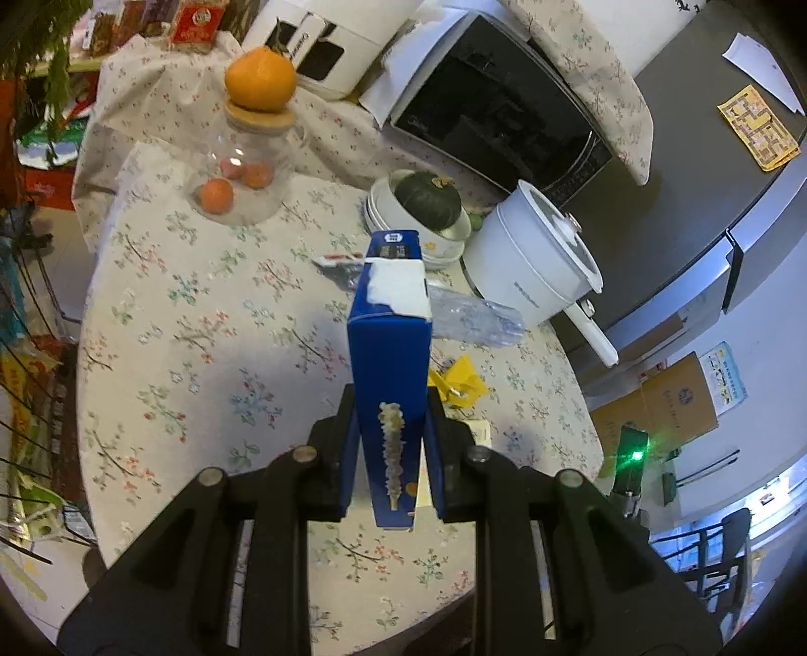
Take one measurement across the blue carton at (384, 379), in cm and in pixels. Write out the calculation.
Physical size ~ 2.2 cm
Endpoints: (353, 379), (427, 379)
Size in pixels = 427 - 353 = 74 px
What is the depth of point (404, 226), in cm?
39.8
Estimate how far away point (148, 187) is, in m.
0.26
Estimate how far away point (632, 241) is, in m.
0.59
